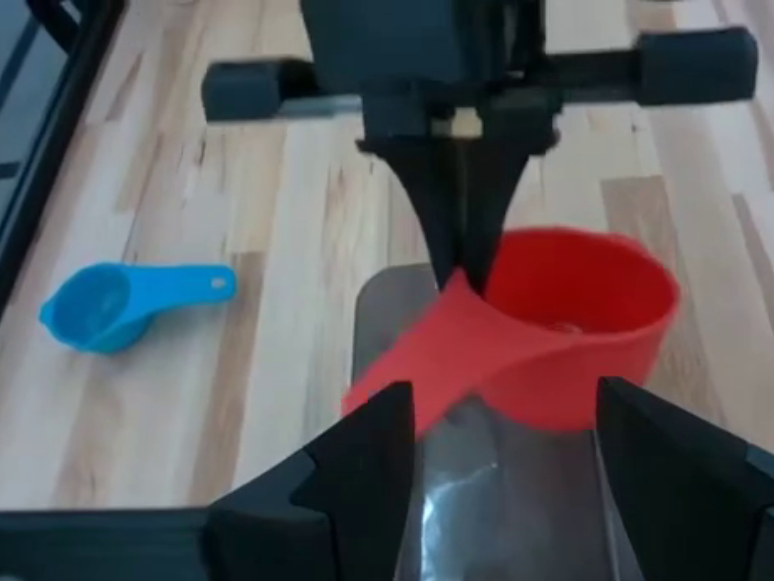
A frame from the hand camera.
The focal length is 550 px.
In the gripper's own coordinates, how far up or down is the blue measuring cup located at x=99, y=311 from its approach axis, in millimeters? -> You'd move 90 mm down.
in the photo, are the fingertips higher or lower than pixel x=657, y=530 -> In the photo, the fingertips appear higher than pixel x=657, y=530.
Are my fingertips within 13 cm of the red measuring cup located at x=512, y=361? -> Yep.
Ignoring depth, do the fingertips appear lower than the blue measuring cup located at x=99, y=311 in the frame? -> Yep.
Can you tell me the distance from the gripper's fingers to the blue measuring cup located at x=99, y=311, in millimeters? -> Something like 419 mm.
